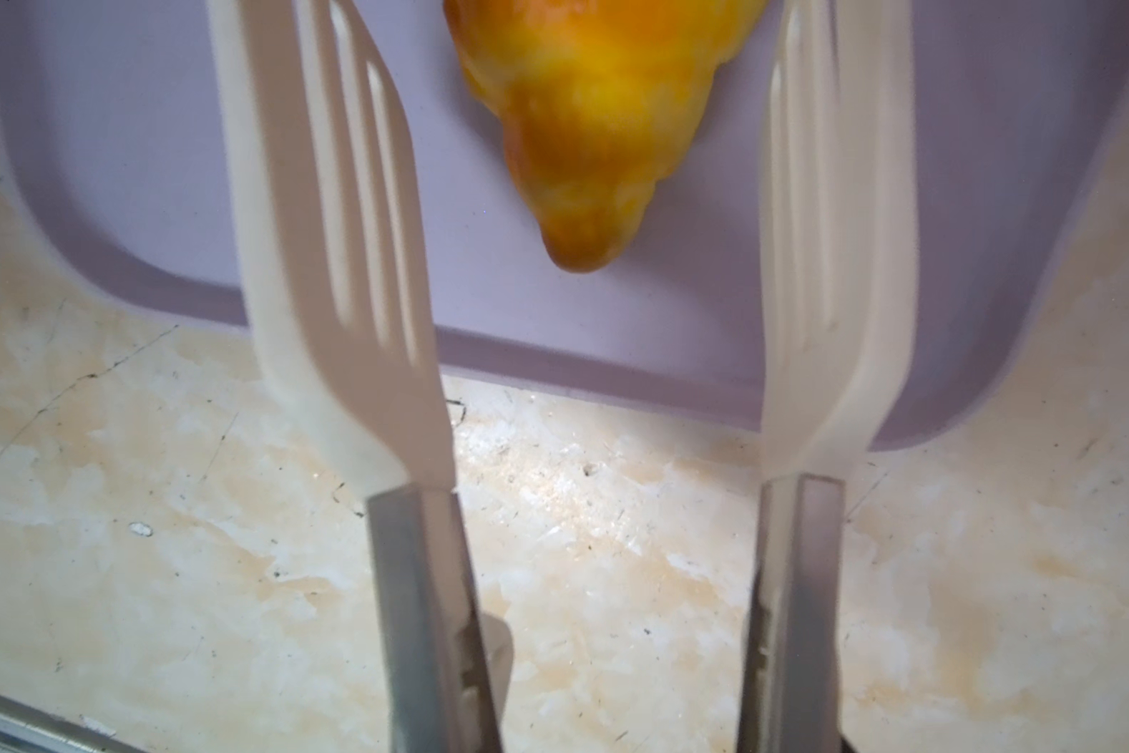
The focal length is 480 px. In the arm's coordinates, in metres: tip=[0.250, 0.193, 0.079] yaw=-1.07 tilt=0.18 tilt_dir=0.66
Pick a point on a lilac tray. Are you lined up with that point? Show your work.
Lilac tray: at (646, 332)
Going straight down, the gripper lands at: (615, 513)
Offset right in the image ≈ 0.010 m
Offset up in the image ≈ 0.057 m
Image right, in the arm's axes = (cos(yaw), sin(yaw)) = (cos(-1.07), sin(-1.07)) = (0.480, -0.877)
Image up, in the arm's axes = (-sin(yaw), cos(yaw)) = (0.877, 0.480)
Move = offset right × image right + offset up × image up = 0.010 × (0.480, -0.877) + 0.057 × (0.877, 0.480) = (0.055, 0.019) m
Goal = tip + move = (0.250, 0.193) + (0.055, 0.019) = (0.305, 0.212) m
Distance to move = √(0.055² + 0.019²) = 0.058 m
Lined up (within 0.02 m)? 0.058 ≥ 0.02, so no
